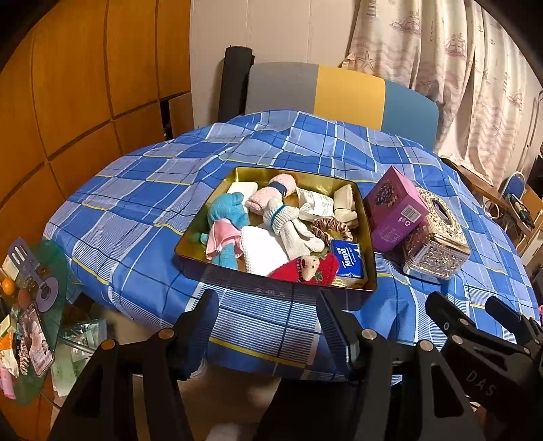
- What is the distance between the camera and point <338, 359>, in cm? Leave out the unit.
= 7.5
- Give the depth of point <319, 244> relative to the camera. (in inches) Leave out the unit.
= 13.1
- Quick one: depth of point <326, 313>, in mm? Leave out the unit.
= 99
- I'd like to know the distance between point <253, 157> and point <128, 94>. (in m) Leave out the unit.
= 0.792
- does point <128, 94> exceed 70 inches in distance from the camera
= Nope.
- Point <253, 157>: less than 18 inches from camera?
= Nope.
